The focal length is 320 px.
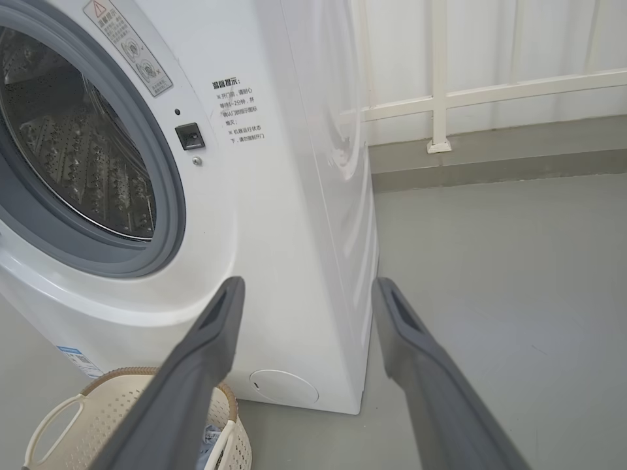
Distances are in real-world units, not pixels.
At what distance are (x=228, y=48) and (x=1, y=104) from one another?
0.382m

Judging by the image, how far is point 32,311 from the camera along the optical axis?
0.480 m

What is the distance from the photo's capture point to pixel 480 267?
26.07 inches

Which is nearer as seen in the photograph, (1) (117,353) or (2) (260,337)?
(2) (260,337)

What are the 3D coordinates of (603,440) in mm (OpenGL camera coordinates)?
(352, -251, -392)

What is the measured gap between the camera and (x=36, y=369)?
690 millimetres

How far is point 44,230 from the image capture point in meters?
0.404

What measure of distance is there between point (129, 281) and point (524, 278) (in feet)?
2.180

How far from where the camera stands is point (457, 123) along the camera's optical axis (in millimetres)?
1003

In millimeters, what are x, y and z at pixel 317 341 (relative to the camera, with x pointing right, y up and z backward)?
(4, -115, -354)

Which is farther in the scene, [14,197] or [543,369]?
[543,369]

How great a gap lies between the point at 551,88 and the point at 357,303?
31.01 inches

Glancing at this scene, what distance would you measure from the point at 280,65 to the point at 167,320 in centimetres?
34.1

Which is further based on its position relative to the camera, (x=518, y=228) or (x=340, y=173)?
(x=518, y=228)

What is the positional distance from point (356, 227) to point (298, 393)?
9.69 inches

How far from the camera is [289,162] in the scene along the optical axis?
23.4 centimetres

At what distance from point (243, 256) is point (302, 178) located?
0.332 feet

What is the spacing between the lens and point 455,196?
87.4 cm

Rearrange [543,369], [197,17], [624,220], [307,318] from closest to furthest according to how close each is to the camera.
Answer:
[197,17]
[307,318]
[543,369]
[624,220]

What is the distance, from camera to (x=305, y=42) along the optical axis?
256mm

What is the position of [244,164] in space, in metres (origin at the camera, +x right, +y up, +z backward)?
(-0.052, 0.054, -0.243)

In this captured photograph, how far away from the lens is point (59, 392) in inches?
24.62

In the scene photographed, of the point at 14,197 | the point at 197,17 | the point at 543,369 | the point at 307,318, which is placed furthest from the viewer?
the point at 543,369
